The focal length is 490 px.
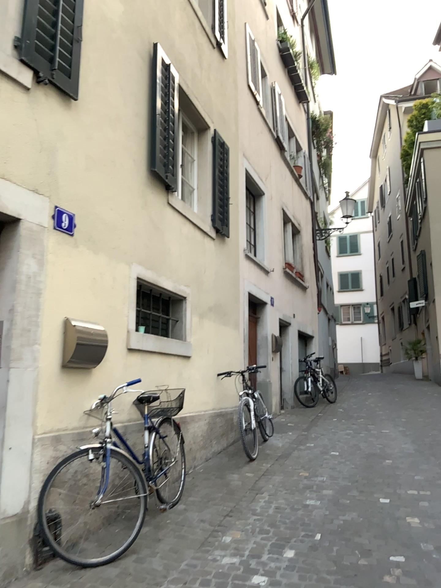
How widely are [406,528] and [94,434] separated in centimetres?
232

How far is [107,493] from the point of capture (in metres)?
3.65

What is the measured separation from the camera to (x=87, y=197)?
3652 millimetres

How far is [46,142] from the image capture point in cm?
326

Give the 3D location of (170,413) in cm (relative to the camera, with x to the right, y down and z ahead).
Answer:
(-46, 107, 437)

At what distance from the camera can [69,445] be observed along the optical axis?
328 cm

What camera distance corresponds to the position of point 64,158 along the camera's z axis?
11.2 ft

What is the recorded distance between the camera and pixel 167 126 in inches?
193

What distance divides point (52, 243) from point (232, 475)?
2.86 metres

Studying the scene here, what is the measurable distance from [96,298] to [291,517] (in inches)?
86.6

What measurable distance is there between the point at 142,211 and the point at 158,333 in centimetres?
117

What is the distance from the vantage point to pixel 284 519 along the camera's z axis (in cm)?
365

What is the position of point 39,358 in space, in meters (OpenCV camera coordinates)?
(-1.13, 0.41, 3.04)

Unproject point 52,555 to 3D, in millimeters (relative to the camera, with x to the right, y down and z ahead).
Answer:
(-1007, 1574, 2941)

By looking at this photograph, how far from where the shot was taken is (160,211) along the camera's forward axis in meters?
4.87

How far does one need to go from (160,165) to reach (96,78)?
3.62 ft

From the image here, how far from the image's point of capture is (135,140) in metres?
4.43

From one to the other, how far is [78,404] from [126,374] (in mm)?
672
